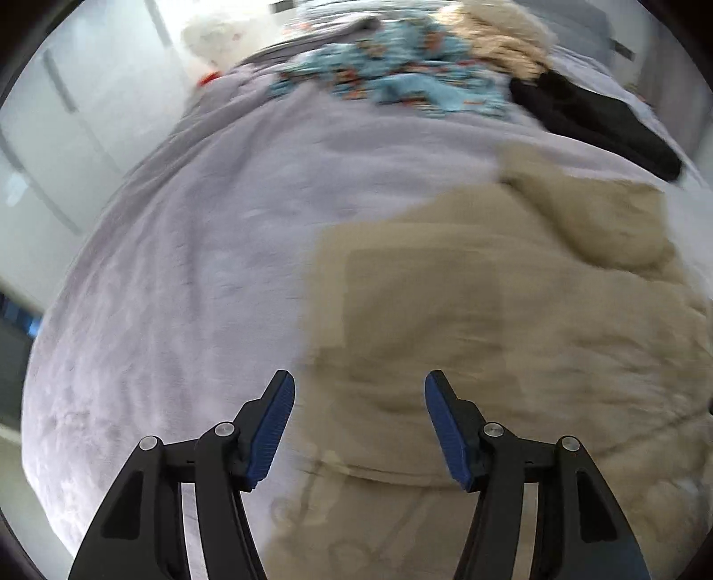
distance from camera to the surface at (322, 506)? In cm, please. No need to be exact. Roughly 13 cm.
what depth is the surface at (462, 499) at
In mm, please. Looks like 123 mm.
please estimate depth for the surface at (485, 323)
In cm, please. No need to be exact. It's roughly 15 cm from the lens.
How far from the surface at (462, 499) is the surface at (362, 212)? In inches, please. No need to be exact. Close to 10 in.
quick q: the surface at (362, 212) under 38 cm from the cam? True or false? True.
